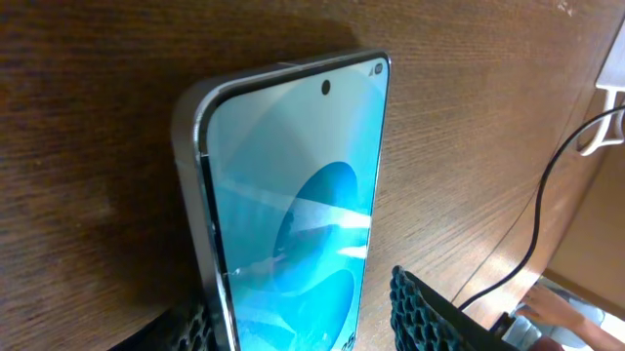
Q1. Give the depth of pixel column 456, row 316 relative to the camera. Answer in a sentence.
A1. I'd say 6.5 centimeters.

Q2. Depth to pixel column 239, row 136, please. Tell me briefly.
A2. Roughly 6.2 centimeters from the viewpoint.

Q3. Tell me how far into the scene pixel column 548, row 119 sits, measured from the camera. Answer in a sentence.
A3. It's roughly 26.7 centimeters from the lens.

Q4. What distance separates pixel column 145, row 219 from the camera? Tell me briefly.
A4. 7.5 centimeters from the camera.

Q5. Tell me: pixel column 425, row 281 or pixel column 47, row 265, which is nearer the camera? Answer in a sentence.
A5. I'd say pixel column 47, row 265.

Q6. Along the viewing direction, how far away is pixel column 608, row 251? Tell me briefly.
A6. Maybe 72.6 centimeters.

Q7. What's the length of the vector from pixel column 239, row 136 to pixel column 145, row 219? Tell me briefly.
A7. Somewhere around 3.4 centimeters.

